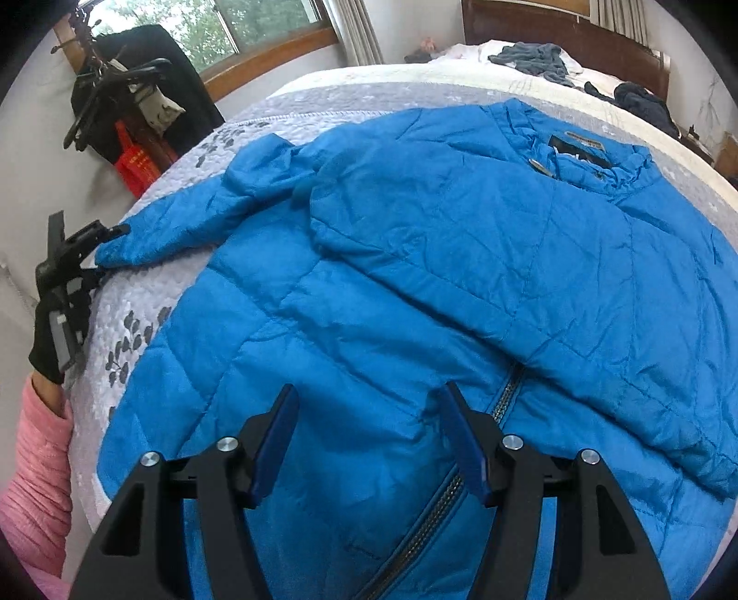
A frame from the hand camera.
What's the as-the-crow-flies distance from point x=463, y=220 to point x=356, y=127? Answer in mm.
Looks like 187 millimetres.
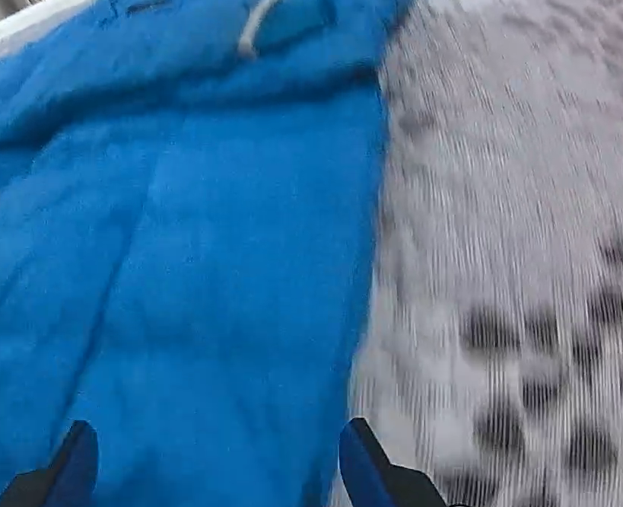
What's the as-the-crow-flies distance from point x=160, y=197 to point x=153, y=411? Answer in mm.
Looks like 103 millimetres.
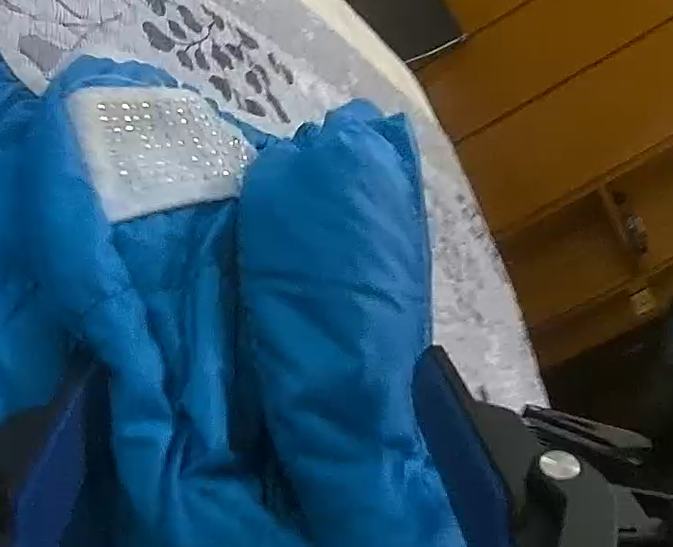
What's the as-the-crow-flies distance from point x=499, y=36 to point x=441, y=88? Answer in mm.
Looks like 295 millimetres.
